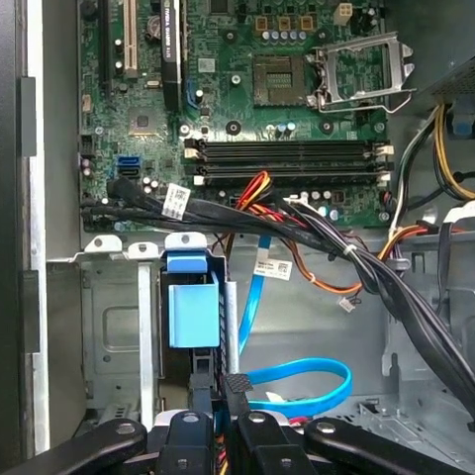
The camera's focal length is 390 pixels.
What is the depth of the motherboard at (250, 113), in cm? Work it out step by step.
True size ≈ 24.1 cm
Edges: (80, 113), (385, 113)
Apparent size = 385 - 80 = 305 px
Depth = focal length · true size / apparent size = 390 · 24.1 / 305 = 30.8 cm
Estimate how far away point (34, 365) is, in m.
0.15
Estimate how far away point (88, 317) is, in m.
0.32
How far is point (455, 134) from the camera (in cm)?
32.6
